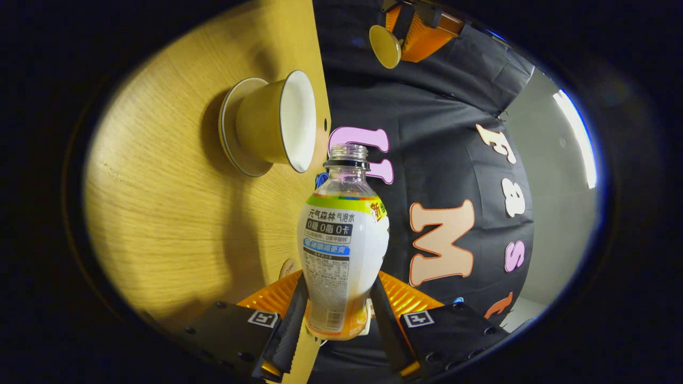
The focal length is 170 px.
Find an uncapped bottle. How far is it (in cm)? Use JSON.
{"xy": [343, 239], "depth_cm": 9.2}
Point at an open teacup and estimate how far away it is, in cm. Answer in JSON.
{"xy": [275, 124], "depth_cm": 10.1}
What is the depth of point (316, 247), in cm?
9.5
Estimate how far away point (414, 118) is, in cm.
79.2
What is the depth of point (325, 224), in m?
0.09
